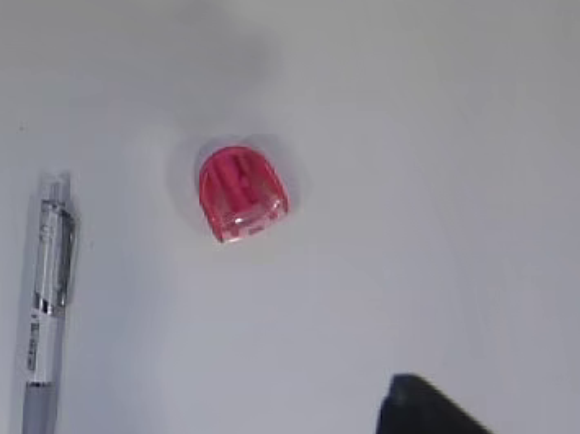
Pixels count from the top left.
[INFO] camera-to-red sharpener distance: 14 in.
[INFO] the pen at (54, 216) depth (from camera): 14 in.
